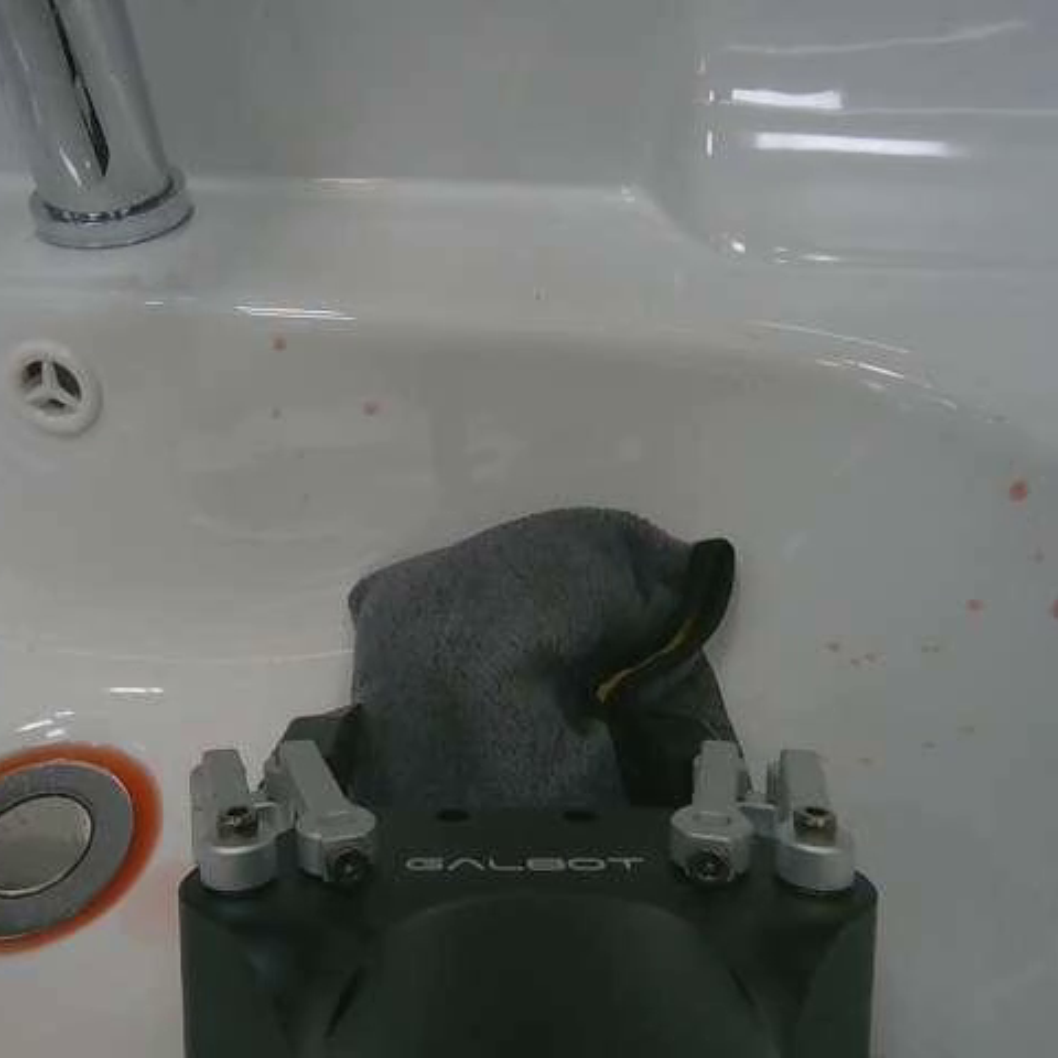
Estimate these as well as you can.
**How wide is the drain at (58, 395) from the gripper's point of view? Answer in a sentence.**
A gripper closing on the drain at (58, 395) needs an opening of about 3.0 cm.

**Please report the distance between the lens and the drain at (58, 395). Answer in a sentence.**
The distance from the camera to the drain at (58, 395) is 25.2 cm.

